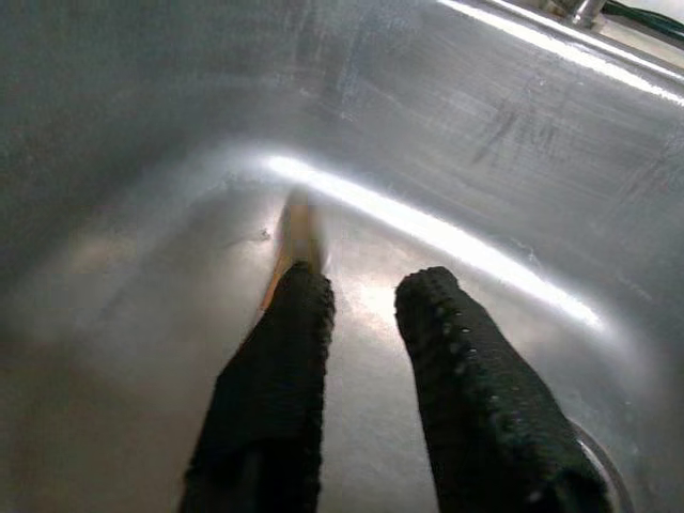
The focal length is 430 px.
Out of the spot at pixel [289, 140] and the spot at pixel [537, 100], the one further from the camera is the spot at pixel [289, 140].
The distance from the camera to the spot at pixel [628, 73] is 26 cm.
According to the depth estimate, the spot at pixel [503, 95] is 28 cm from the camera.
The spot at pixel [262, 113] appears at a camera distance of 32 cm.
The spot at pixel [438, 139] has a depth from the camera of 31 cm.
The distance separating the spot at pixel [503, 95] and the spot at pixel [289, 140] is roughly 16 cm.
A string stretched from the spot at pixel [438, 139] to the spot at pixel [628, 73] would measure 12 cm.
